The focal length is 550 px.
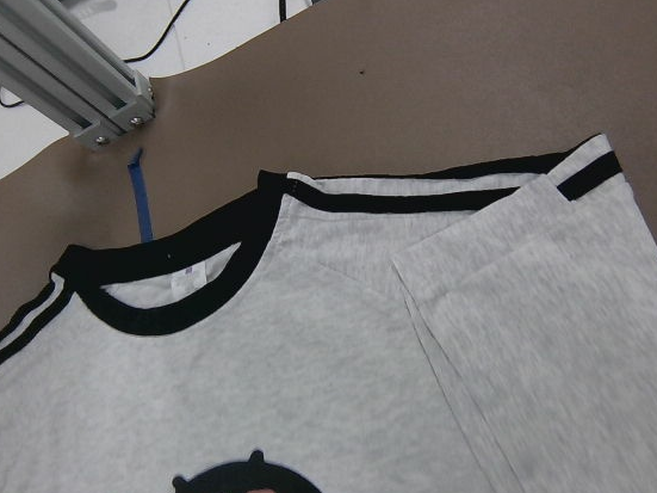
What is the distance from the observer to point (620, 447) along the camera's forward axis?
247 millimetres

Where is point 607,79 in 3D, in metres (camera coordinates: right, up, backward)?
(0.160, 0.096, -0.318)

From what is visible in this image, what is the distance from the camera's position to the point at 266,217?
360 mm

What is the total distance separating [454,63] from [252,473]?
280 millimetres

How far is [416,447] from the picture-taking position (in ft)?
0.929

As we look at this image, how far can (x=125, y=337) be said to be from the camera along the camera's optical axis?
37.1 cm

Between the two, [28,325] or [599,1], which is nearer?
[599,1]

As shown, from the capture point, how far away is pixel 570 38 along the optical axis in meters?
0.335

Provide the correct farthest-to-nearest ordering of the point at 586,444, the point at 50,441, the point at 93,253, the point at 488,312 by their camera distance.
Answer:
the point at 93,253 > the point at 50,441 > the point at 488,312 > the point at 586,444

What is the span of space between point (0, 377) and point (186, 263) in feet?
0.547

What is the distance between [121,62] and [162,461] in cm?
27.8

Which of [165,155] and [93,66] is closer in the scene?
[93,66]

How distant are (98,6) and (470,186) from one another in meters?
0.590

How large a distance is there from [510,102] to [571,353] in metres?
0.155

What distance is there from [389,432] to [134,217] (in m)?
0.243

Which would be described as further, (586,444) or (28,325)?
(28,325)

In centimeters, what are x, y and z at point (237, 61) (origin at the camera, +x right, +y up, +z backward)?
(-6.9, 14.2, -42.6)

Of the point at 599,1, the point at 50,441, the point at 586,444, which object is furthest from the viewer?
the point at 50,441

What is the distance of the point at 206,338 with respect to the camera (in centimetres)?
35.0

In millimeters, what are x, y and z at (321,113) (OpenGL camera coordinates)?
(-5, 91, -382)

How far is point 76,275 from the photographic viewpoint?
401 millimetres

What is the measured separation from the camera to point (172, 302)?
368mm

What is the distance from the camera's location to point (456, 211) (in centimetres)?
31.9
